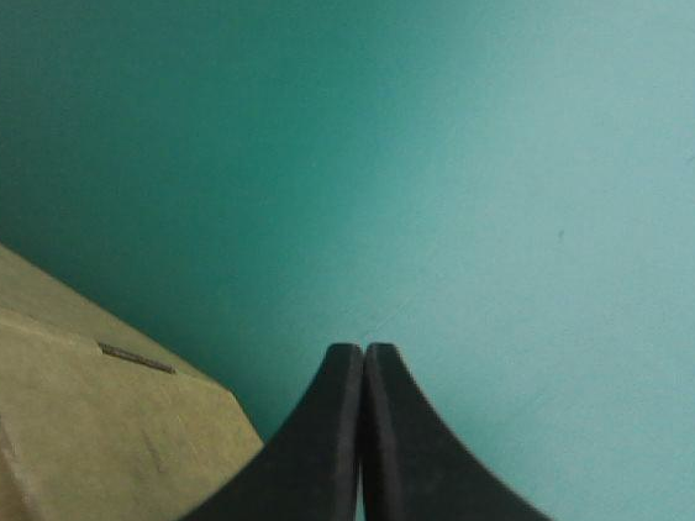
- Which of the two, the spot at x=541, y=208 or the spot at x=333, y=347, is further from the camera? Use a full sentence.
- Seen from the camera, of the spot at x=541, y=208 and the spot at x=333, y=347 the further one is the spot at x=541, y=208.
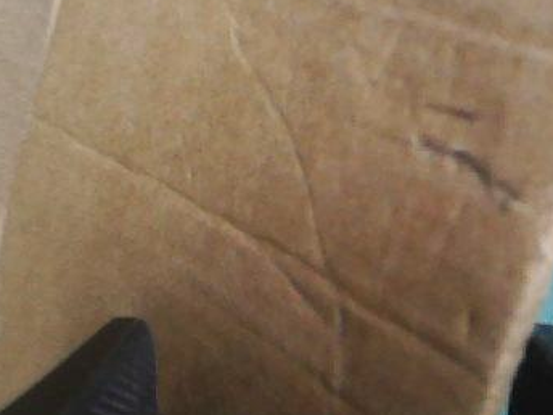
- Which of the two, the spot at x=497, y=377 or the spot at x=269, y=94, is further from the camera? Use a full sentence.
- Seen from the camera, of the spot at x=497, y=377 and the spot at x=269, y=94 the further one is the spot at x=269, y=94.
